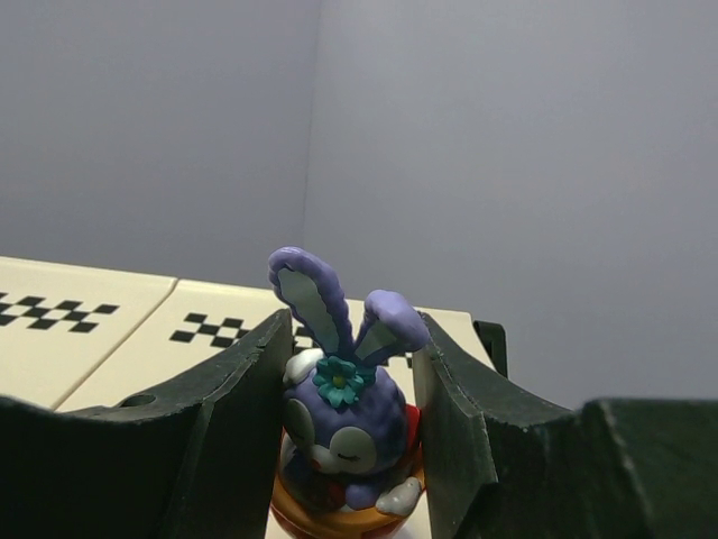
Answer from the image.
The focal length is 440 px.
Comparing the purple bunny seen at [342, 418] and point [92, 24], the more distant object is point [92, 24].
